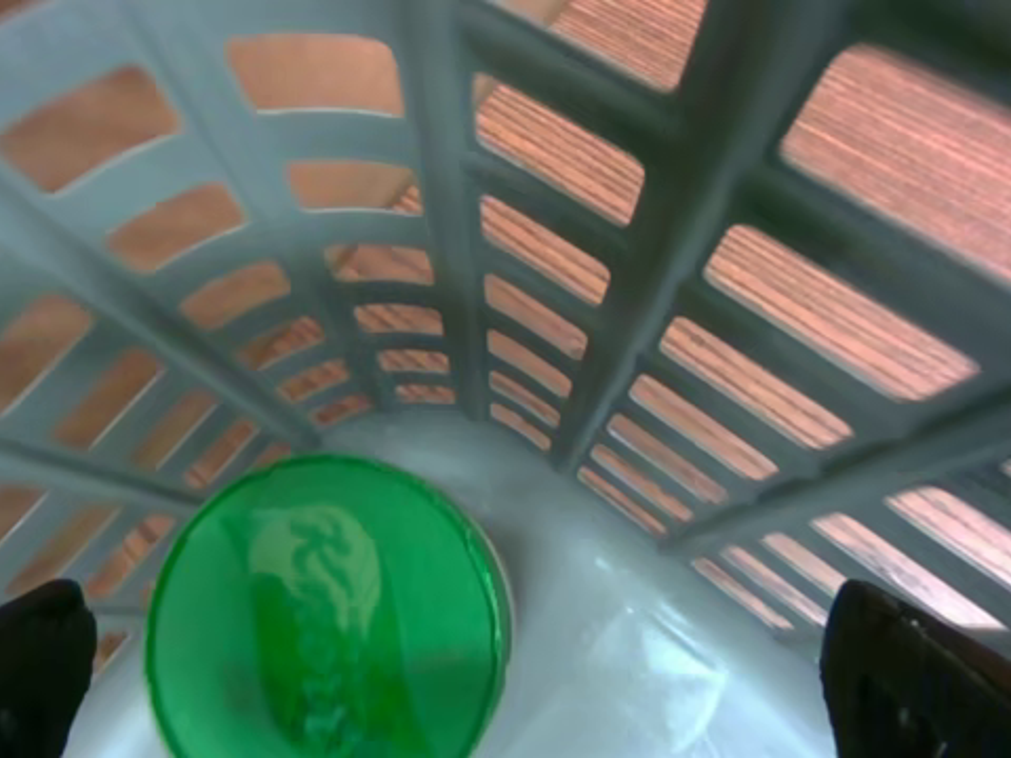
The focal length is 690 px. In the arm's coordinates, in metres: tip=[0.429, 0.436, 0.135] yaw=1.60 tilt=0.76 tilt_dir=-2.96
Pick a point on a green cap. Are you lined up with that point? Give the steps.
Green cap: at (329, 632)
Spot straight below the gripper: (445, 615)
Gap right in the picture: about -0.021 m
Gap up in the picture: about -0.003 m
Picture right, in the arm's axes = (cos(yaw), sin(yaw)) = (cos(1.60), sin(1.60)) = (-0.029, 1.000)
Picture up, in the arm's axes = (-sin(yaw), cos(yaw)) = (-1.000, -0.029)
Move = gap right * picture right + gap up * picture up = -0.021 * (-0.029, 1.000) + (-0.003) * (-1.000, -0.029) = (0.004, -0.021) m
Target = tip + move = (0.429, 0.436) + (0.004, -0.021) = (0.433, 0.415) m
Distance to move = sqrt(0.004^2 + (-0.021)^2) = 0.021 m
Lined up (within 0.02 m)? 0.021 >= 0.02, so no
